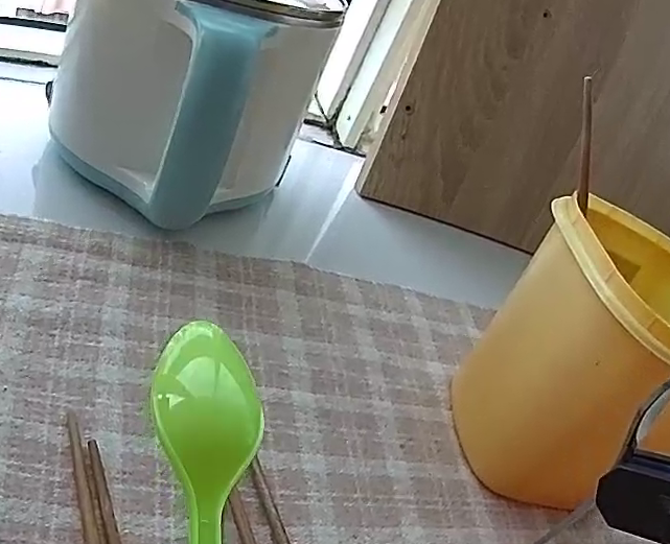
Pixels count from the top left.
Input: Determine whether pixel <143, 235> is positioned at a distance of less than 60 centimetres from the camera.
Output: yes
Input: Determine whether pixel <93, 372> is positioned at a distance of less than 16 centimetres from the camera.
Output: no
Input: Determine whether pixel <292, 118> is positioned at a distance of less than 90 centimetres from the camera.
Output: yes
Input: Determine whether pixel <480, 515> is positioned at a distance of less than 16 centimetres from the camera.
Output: no
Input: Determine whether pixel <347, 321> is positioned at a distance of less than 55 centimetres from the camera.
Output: yes
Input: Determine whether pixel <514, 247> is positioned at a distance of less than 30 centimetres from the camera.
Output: no
